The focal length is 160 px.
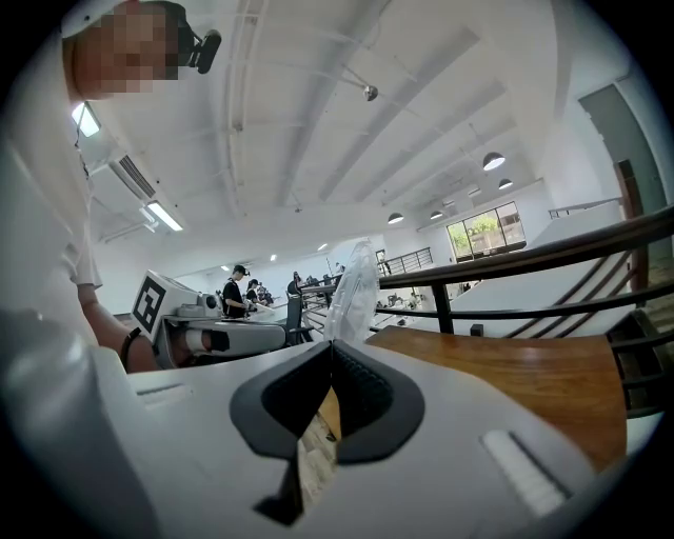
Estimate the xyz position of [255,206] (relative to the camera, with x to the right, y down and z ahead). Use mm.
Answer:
(-2426, -1844, 4598)

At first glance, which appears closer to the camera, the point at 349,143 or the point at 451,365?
the point at 451,365

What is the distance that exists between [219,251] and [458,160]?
8047 millimetres

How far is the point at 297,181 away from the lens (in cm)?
421.0

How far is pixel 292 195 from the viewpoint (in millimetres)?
4708

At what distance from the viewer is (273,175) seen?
361.0 centimetres

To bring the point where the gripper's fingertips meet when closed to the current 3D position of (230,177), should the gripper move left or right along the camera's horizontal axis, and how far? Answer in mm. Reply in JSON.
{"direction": "left", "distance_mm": 2142}

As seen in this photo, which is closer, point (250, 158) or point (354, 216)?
point (250, 158)

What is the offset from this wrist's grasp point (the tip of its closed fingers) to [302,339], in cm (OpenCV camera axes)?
(-30.4, 73.5, 147.6)

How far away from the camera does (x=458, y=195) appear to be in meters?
5.215

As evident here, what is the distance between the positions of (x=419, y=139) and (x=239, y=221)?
576.8cm

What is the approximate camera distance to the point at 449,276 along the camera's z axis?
64.9 cm

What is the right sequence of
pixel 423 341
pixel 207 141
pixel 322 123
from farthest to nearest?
pixel 322 123, pixel 207 141, pixel 423 341

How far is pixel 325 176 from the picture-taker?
14.473 feet

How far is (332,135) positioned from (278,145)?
1170 millimetres

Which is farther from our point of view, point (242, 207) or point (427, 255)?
point (427, 255)

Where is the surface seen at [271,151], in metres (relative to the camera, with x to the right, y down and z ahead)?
(-1.282, -2.401, 2.815)

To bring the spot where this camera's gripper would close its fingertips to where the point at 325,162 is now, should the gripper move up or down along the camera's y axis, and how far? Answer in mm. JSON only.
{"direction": "up", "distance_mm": 2752}

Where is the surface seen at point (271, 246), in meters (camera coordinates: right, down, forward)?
(-1.968, -0.590, 4.941)

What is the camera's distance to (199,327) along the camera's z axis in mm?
125

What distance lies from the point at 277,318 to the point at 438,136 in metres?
5.568

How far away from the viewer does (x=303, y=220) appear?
17.485 feet

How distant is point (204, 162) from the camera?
2245mm

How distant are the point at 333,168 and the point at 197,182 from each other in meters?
3.454

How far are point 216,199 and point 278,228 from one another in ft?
6.813

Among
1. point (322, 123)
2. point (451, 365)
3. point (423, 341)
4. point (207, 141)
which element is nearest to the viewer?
point (451, 365)

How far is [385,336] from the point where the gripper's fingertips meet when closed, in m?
0.921
